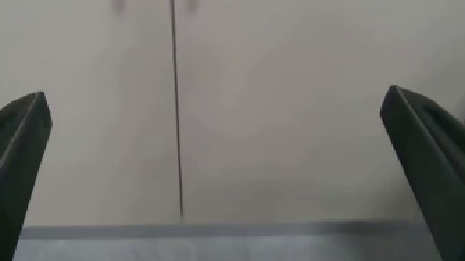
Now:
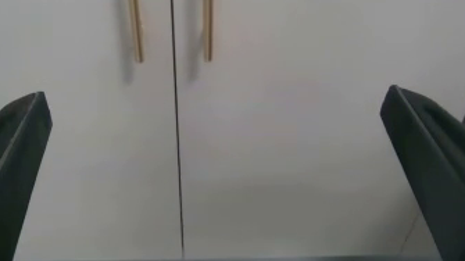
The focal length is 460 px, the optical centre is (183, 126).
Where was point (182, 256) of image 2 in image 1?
[182, 222]
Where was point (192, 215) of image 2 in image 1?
[192, 174]
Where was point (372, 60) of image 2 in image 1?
out of view
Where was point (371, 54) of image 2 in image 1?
out of view
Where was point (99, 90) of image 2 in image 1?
[88, 23]
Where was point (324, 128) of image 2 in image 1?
[337, 70]
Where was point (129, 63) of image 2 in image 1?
out of view
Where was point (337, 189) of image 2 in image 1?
[350, 143]
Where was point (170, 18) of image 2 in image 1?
out of view
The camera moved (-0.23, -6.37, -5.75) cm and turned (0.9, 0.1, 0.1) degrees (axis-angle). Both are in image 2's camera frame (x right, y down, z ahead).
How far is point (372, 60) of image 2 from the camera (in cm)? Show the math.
Match in image 1: out of view, so can't triangulate
Depth ≈ 55.2 cm
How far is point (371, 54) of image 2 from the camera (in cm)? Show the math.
Match in image 1: out of view, so can't triangulate
Depth ≈ 54.6 cm
